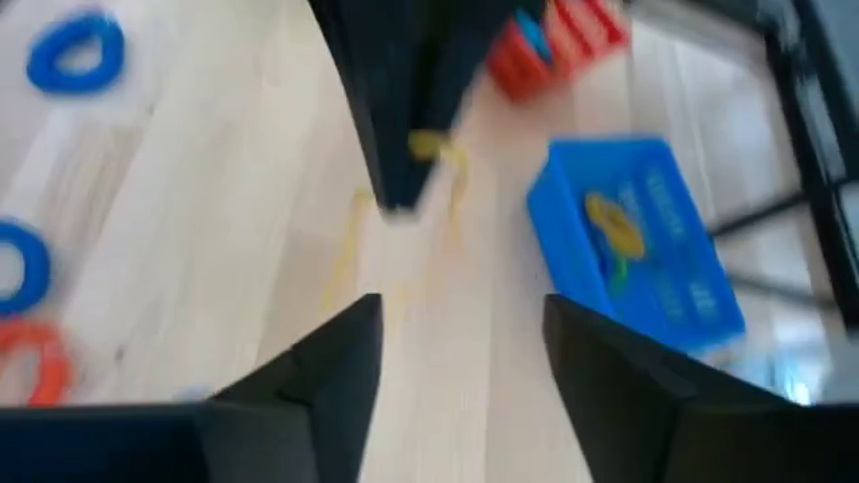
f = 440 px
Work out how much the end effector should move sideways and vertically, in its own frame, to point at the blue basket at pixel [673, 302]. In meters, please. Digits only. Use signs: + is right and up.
0.178, -0.108
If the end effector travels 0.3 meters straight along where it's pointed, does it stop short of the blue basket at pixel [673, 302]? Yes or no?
No.
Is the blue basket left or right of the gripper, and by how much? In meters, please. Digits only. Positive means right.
0.178
